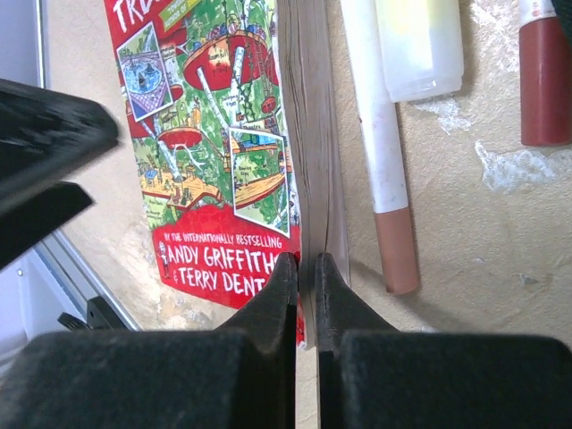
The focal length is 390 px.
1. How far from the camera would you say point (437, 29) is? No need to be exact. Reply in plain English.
Judging by eye, point (437, 29) is 4 in from the camera.
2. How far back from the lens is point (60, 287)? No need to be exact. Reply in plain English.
The distance from the camera to point (60, 287) comes out to 16 in.
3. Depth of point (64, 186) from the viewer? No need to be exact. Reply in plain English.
From the viewpoint of this photo, point (64, 186) is 7 in away.
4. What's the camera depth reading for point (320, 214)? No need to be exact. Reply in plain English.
Relative to the camera, point (320, 214) sits at a depth of 6 in.
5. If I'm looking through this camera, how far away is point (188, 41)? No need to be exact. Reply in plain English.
In camera coordinates, point (188, 41) has a depth of 7 in.
